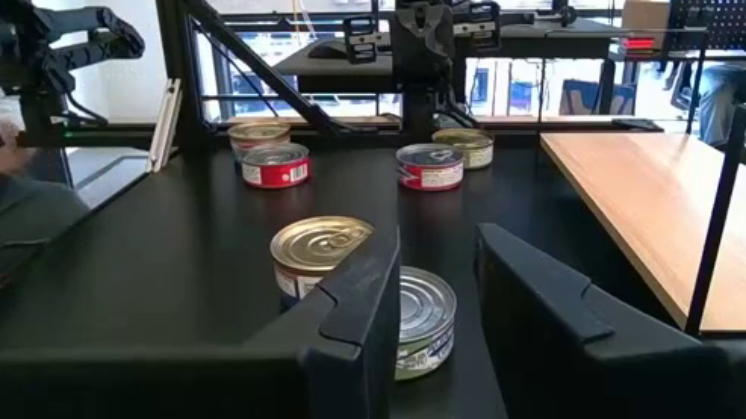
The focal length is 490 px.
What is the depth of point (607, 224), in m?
0.435
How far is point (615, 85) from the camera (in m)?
2.560
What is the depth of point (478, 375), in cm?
32.1
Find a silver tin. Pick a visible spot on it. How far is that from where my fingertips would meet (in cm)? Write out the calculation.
Where the fingertips would meet: at (443, 245), depth: about 10.9 cm
Silver tin: at (421, 319), depth: about 32.9 cm
Forward = object depth - fingertip depth = 32.9 - 10.9 = 22.0 cm
Right of the fingertips: about 0.7 cm
Down from the fingertips: about 8.8 cm
Distance = sqrt(forward^2 + right^2 + down^2) = sqrt(22.0^2 + 0.7^2 + 8.8^2) = 23.7 cm
